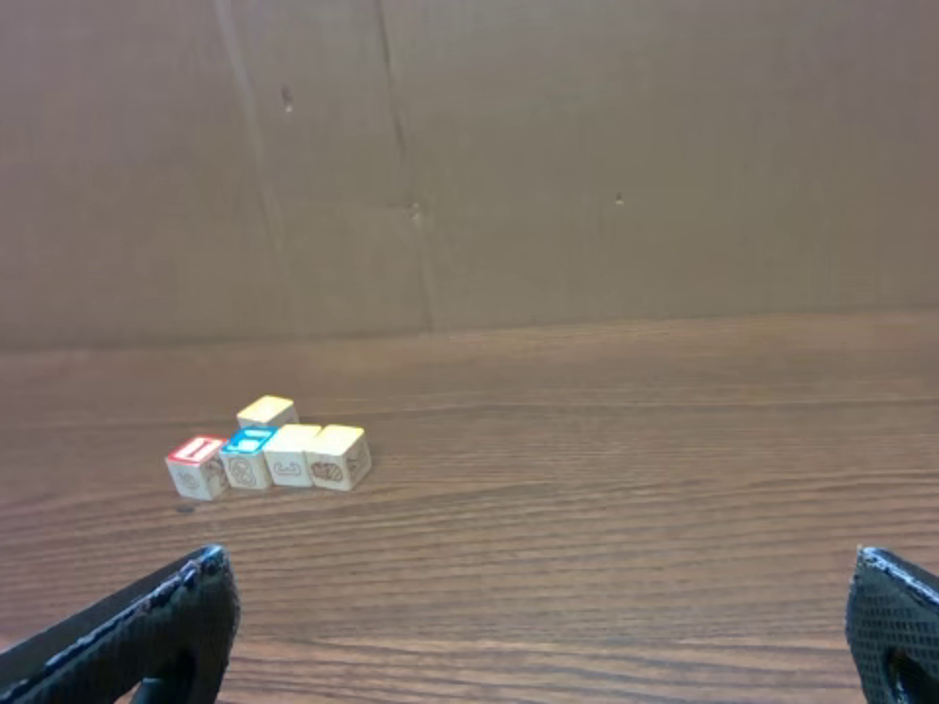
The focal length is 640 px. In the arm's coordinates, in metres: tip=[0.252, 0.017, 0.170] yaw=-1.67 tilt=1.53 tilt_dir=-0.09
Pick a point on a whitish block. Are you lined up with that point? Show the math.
Whitish block: pixel (194, 462)
Spot straight below the gripper: below the image
Gap right in the image ≈ -0.242 m
Gap up in the image ≈ 0.265 m
Image right, in the arm's axes = (cos(yaw), sin(yaw)) = (cos(-1.67), sin(-1.67)) = (-0.099, -0.995)
Image up, in the arm's axes = (-sin(yaw), cos(yaw)) = (0.995, -0.099)
Move = gap right · image right + gap up · image up = -0.242 · (-0.099, -0.995) + 0.265 · (0.995, -0.099) = (0.288, 0.215) m
Target = tip + move = (0.252, 0.017) + (0.288, 0.215) = (0.540, 0.232) m
Distance to move = √(0.288² + 0.215²) = 0.359 m
Lined up (within 0.02 m)? 0.359 ≥ 0.02, so no
